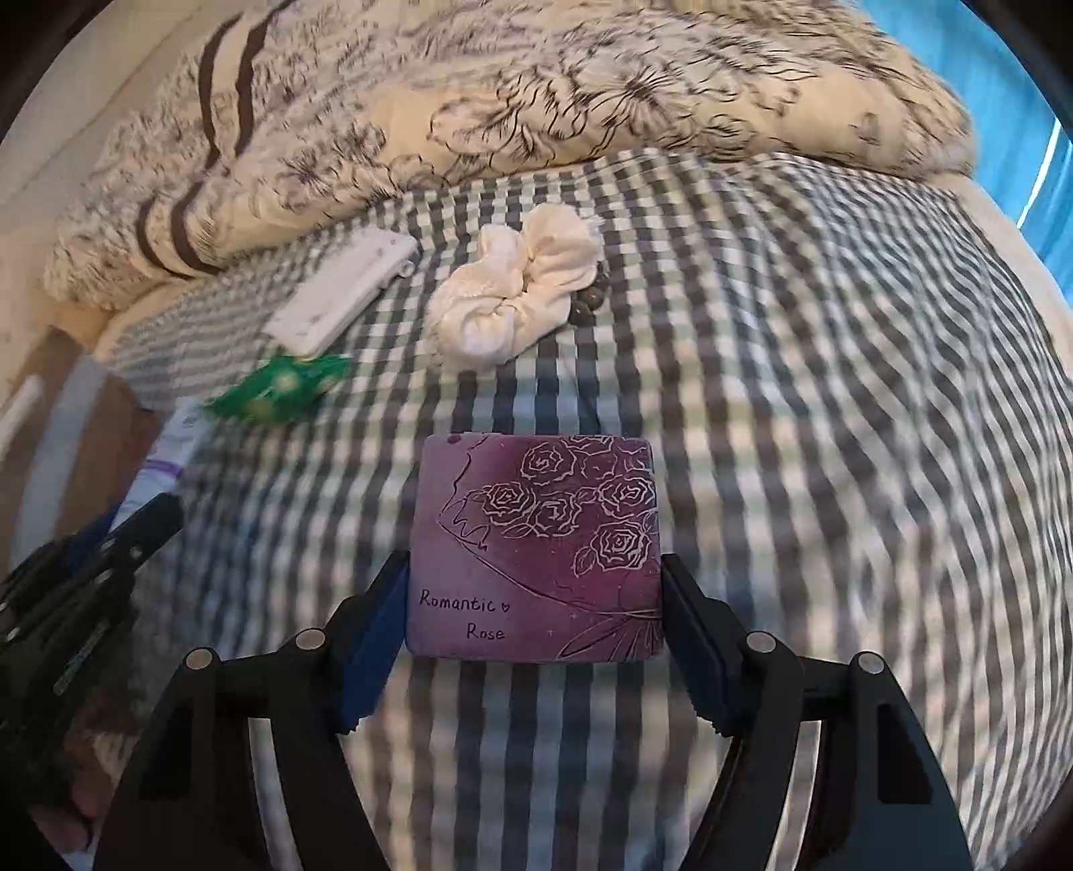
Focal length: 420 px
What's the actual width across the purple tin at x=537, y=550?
6.8 cm
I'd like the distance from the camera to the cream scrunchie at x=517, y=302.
16.2 cm
